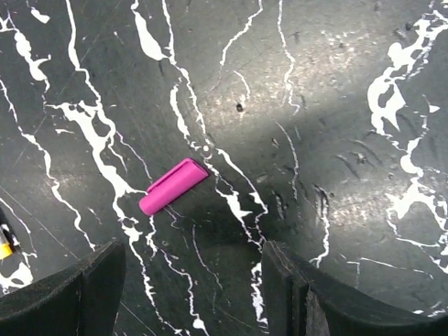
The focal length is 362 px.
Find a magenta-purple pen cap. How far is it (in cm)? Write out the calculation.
Position in the image: (173, 186)
Endpoints: (140, 207), (200, 165)
Span in pixels = sqrt((200 - 140)^2 + (207 - 165)^2) = 73 px
Physical span ≈ 4.2 cm
Distance = focal length * physical span / span in pixels = 362 * 4.2 / 73 = 20.8 cm
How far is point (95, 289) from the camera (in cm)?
10.6
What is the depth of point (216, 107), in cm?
19.1
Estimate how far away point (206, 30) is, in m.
0.183
